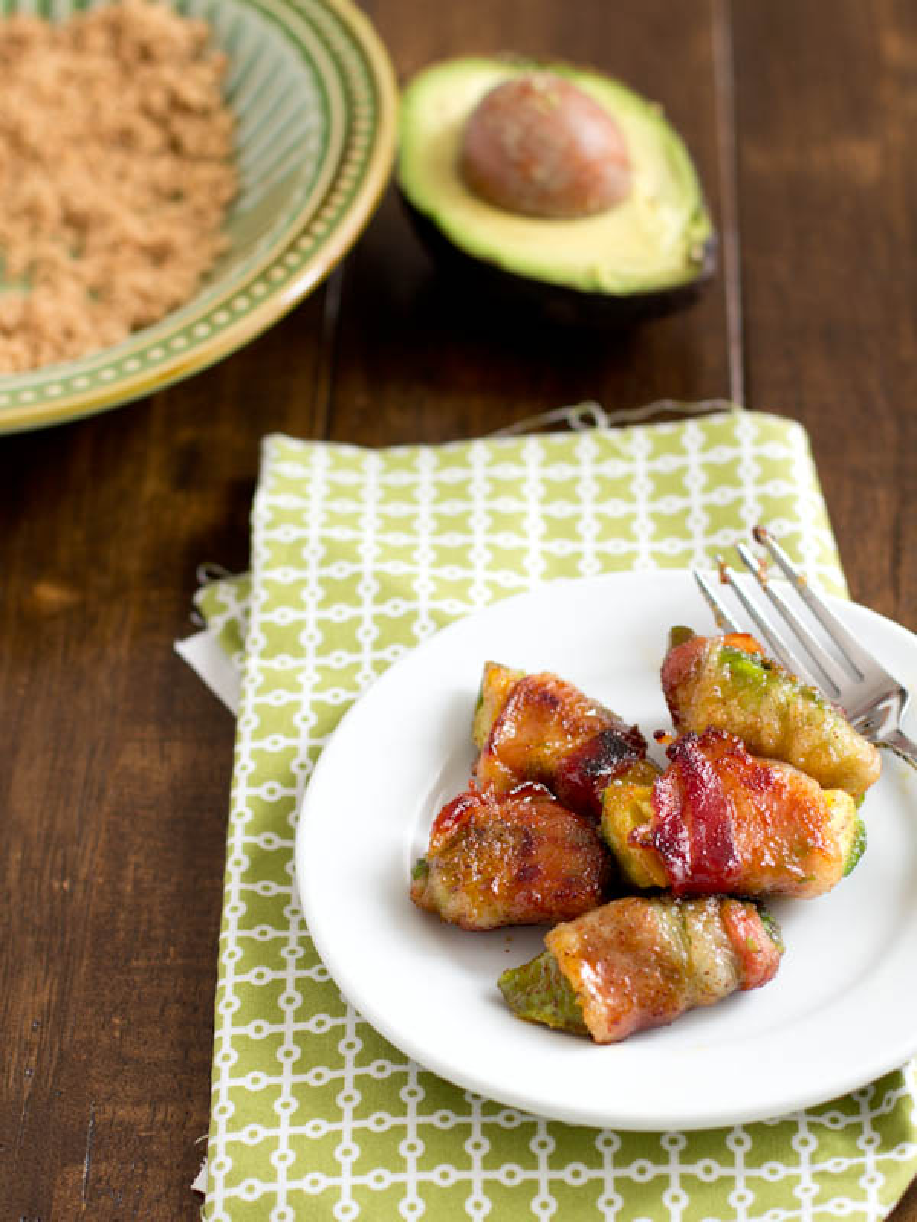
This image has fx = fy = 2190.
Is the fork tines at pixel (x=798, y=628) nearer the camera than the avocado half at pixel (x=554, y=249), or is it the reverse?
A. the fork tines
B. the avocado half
A.
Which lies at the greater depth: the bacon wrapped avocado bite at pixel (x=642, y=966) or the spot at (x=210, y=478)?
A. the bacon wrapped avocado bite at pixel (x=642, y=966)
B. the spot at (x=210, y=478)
B.
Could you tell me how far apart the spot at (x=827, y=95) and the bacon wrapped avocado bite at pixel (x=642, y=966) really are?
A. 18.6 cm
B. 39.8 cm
B.
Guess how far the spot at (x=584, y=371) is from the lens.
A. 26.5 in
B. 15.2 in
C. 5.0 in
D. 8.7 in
A.
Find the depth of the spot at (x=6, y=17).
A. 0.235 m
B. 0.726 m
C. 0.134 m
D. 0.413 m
B.
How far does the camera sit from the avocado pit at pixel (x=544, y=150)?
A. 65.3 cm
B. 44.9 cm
A.
